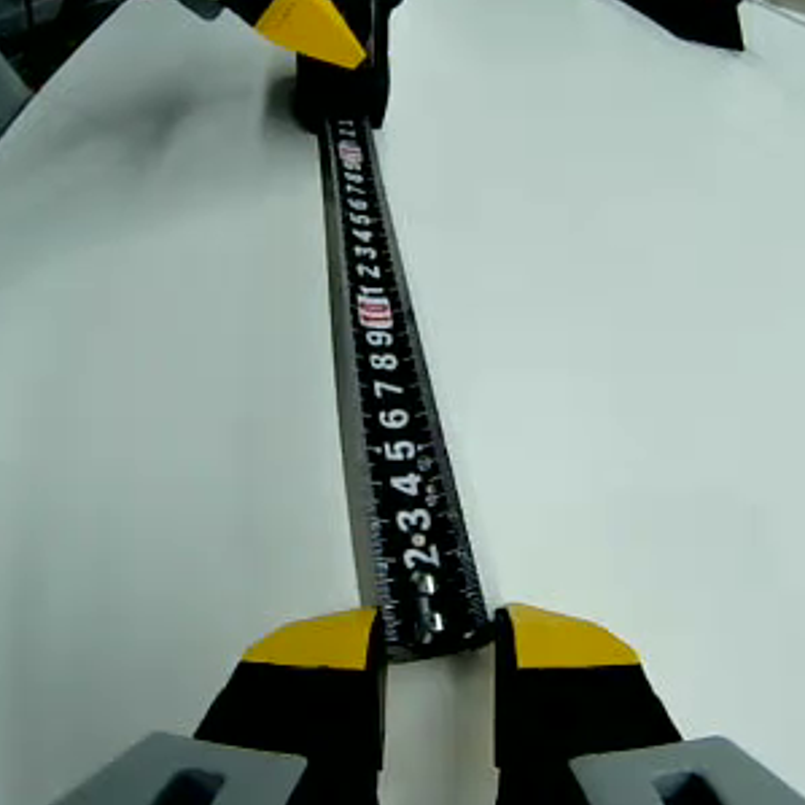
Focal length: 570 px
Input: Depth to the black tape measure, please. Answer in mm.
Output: 128 mm.
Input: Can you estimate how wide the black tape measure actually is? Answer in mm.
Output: 25 mm.
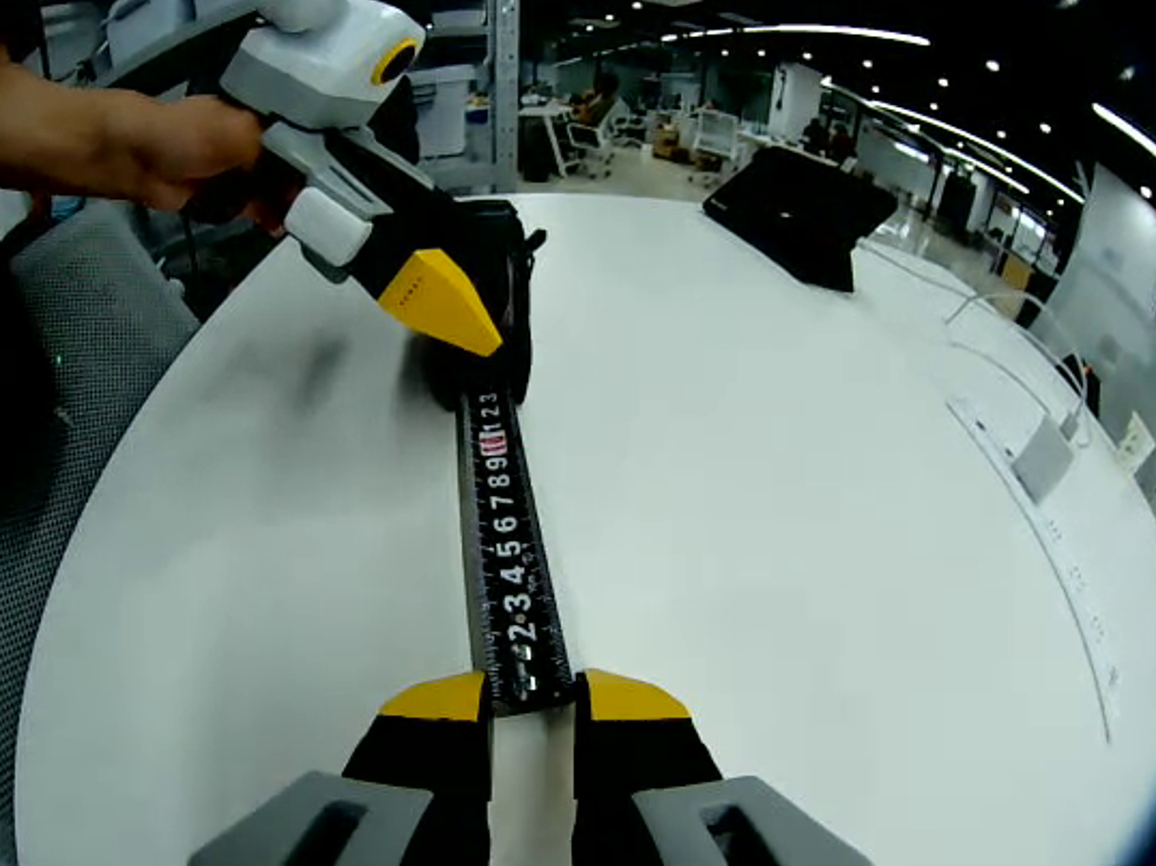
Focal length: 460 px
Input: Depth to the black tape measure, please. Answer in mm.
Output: 122 mm.
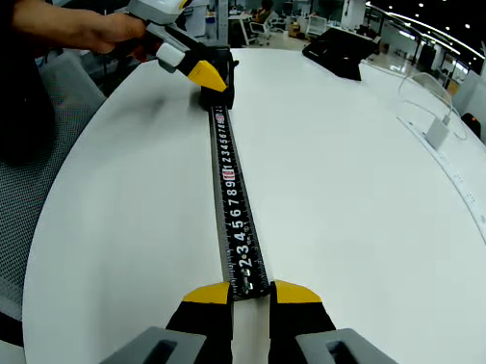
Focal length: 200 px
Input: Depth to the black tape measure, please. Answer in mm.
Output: 120 mm.
